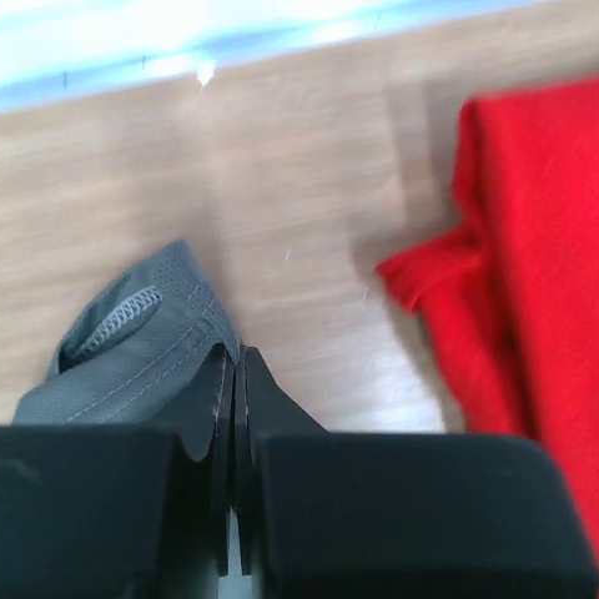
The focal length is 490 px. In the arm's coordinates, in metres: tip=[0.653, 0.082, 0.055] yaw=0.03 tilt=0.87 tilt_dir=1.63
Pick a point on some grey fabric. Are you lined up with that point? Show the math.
Grey fabric: at (137, 343)
Spot straight below the gripper: (239, 348)
Error right in the image ≈ -0.032 m
Error up in the image ≈ 0.003 m
Image right, in the arm's axes = (cos(yaw), sin(yaw)) = (cos(0.03), sin(0.03)) = (1.000, 0.030)
Image up, in the arm's axes = (-sin(yaw), cos(yaw)) = (-0.030, 1.000)
Move = error right × image right + error up × image up = -0.032 × (1.000, 0.030) + 0.003 × (-0.030, 1.000) = (-0.032, 0.002) m
Target = tip + move = (0.653, 0.082) + (-0.032, 0.002) = (0.621, 0.084) m
Length of the move = √((-0.032)² + 0.002²) = 0.032 m
Lined up (within 0.02 m)? 0.032 ≥ 0.02, so no
